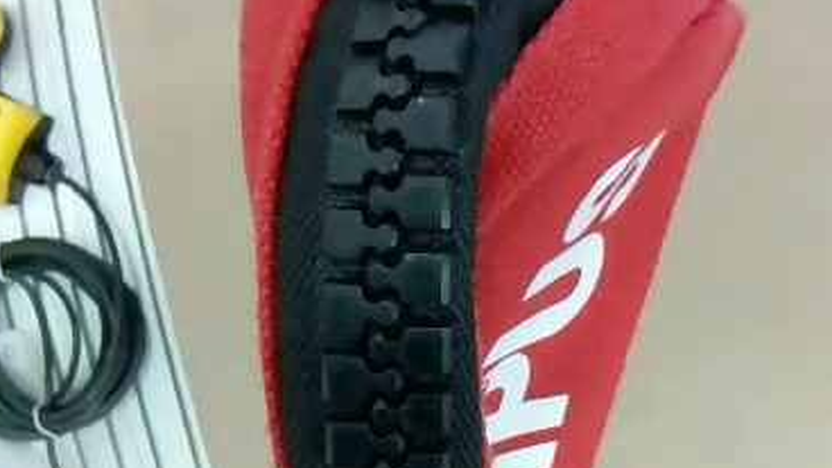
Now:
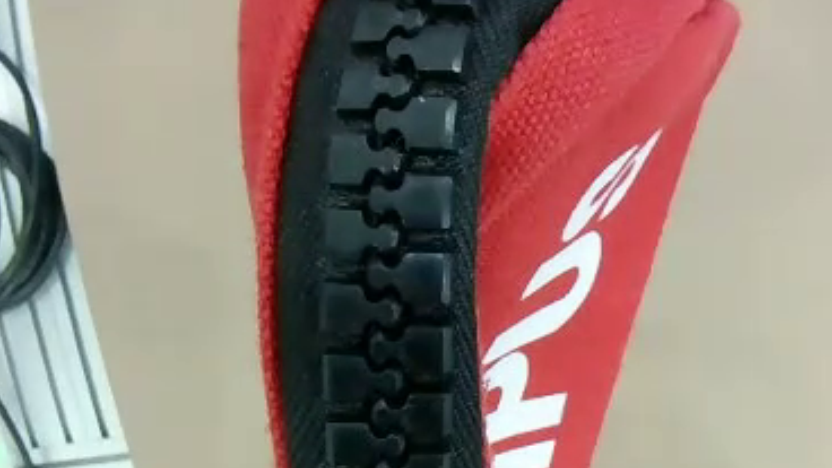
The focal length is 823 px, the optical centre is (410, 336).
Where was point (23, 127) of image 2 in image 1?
[97, 252]
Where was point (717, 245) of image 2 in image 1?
[742, 360]
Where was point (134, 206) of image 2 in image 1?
[241, 341]
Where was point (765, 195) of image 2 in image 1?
[779, 316]
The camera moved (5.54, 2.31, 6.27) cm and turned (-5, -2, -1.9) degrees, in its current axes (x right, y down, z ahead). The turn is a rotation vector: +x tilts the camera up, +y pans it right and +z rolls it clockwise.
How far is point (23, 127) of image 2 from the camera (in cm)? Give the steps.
Same point in image 1: (97, 252)
Lens distortion: too large to triangulate
Estimated depth ≈ 50.1 cm
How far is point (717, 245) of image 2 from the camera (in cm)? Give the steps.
Same point in image 1: (742, 360)
Lens distortion: too large to triangulate
Estimated depth ≈ 34.3 cm
